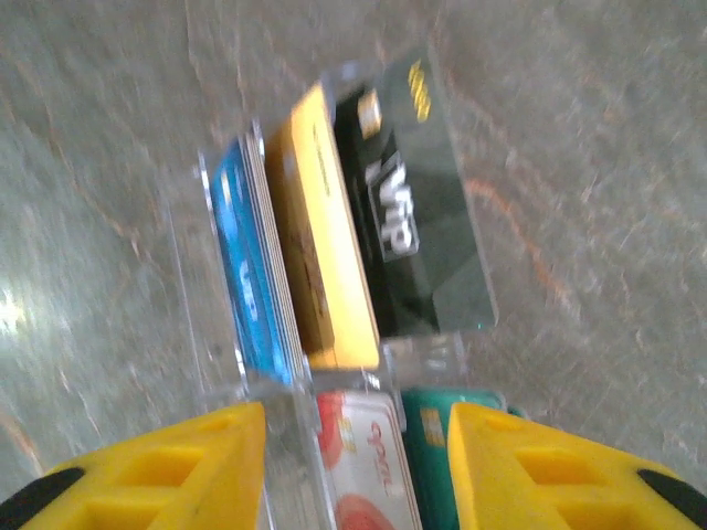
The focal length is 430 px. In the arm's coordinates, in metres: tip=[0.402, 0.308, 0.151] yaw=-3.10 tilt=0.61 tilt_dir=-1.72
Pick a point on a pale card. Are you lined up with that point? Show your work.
Pale card: pixel (369, 491)
Going straight down, the gripper lands at: (338, 387)
Error right in the image ≈ 0.010 m
Error up in the image ≈ -0.032 m
Image right, in the arm's axes = (cos(yaw), sin(yaw)) = (cos(-3.10), sin(-3.10)) = (-0.999, -0.042)
Image up, in the arm's axes = (-sin(yaw), cos(yaw)) = (0.042, -0.999)
Move = error right × image right + error up × image up = 0.010 × (-0.999, -0.042) + (-0.032) × (0.042, -0.999) = (-0.011, 0.032) m
New position = tip + move = (0.402, 0.308) + (-0.011, 0.032) = (0.391, 0.340) m
Distance to move = √((-0.011)² + 0.032²) = 0.034 m
Lined up (within 0.02 m)? 0.034 ≥ 0.02, so no
